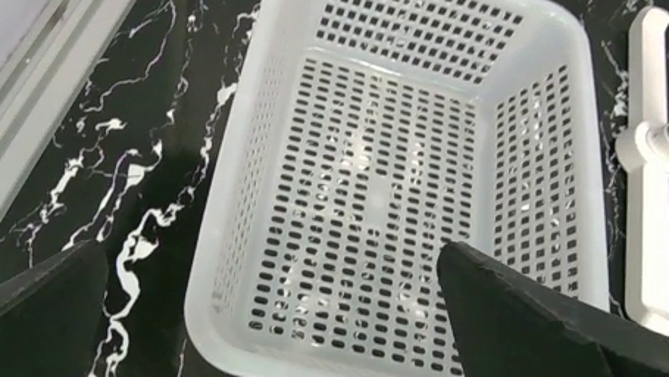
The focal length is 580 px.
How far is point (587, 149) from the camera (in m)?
0.418
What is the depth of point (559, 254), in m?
0.406
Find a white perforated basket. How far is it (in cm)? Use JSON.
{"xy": [297, 373], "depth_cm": 31.5}
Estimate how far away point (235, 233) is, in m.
0.391
